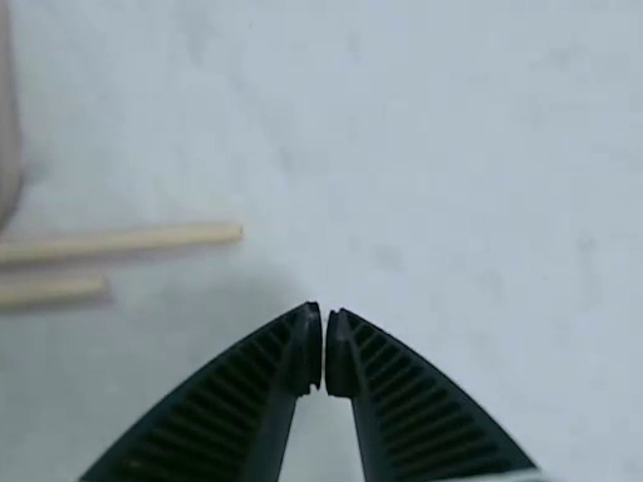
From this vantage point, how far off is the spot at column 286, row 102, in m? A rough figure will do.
About 0.15 m.
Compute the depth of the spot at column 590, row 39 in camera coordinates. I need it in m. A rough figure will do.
Maybe 0.14 m.
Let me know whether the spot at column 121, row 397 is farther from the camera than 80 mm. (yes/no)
yes
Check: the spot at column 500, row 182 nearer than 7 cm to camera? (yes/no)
no
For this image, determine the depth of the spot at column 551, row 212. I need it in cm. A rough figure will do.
Looks like 15 cm.
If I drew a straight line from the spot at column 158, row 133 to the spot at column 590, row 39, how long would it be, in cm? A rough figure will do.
approx 12 cm
